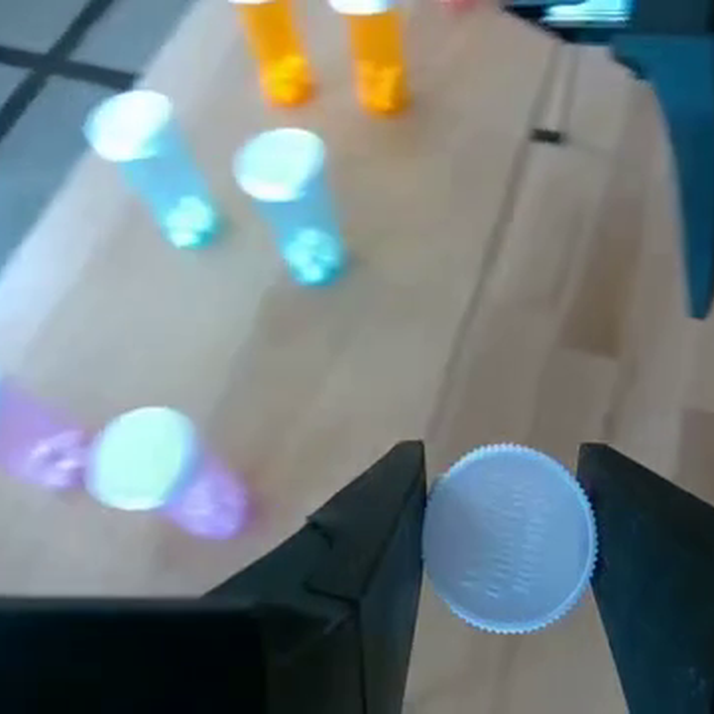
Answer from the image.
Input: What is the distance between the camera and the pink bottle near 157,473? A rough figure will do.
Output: 17 centimeters
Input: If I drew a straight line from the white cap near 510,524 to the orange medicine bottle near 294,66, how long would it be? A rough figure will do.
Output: 27 centimeters
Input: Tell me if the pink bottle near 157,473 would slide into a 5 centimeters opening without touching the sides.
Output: yes
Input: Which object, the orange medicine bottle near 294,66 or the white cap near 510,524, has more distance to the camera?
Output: the orange medicine bottle
